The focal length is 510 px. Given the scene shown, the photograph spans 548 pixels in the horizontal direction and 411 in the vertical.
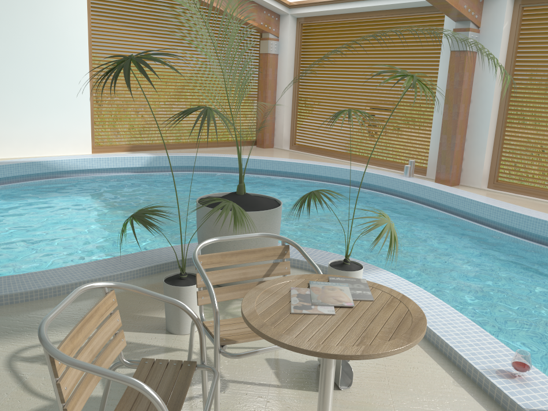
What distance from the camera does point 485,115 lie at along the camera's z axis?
8199 millimetres

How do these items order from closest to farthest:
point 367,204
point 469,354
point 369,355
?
1. point 369,355
2. point 469,354
3. point 367,204

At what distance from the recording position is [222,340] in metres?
2.39

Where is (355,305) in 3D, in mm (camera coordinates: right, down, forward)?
(317, 390, 1995)

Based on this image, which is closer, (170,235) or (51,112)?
(170,235)

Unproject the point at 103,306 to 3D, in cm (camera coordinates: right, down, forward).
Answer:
(-68, 40, 204)

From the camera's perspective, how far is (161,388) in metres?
2.02

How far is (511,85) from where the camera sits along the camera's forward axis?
8098 mm

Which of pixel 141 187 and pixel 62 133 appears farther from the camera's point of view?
pixel 62 133

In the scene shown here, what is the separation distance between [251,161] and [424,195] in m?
3.51

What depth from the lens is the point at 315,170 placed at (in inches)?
383

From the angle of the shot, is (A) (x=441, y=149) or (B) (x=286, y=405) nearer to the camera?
(B) (x=286, y=405)

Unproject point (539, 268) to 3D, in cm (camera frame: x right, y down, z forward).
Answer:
(285, 68, 548)

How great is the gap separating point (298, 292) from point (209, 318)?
150cm

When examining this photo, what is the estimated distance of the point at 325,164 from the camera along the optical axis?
9.75 metres

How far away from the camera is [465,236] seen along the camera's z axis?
658cm

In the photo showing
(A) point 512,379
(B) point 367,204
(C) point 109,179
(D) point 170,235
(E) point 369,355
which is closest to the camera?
(E) point 369,355

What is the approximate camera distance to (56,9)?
29.5 ft

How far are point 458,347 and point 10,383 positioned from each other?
245 centimetres

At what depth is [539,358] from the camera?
361 cm

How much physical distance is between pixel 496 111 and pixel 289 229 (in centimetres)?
424

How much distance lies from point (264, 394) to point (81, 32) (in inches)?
338

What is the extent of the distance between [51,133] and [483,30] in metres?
7.64
